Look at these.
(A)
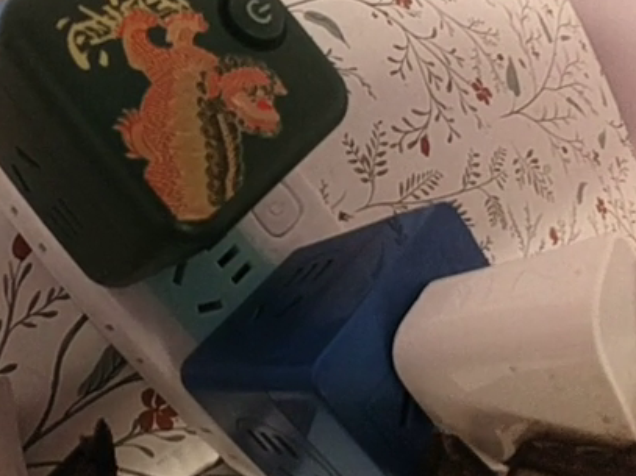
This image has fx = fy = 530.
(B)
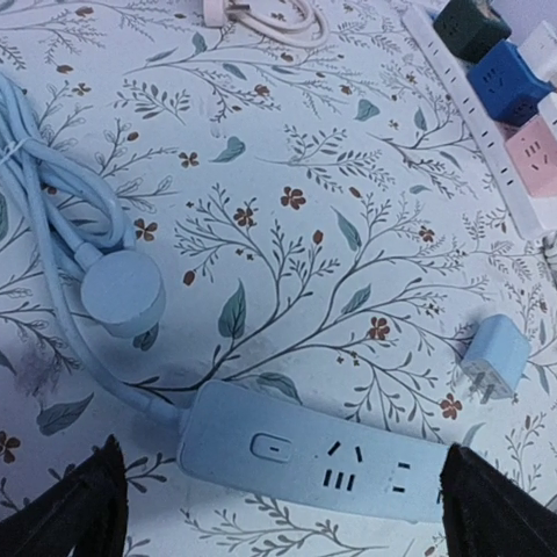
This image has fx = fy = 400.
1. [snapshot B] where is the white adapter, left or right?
Right
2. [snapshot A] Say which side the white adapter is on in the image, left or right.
Right
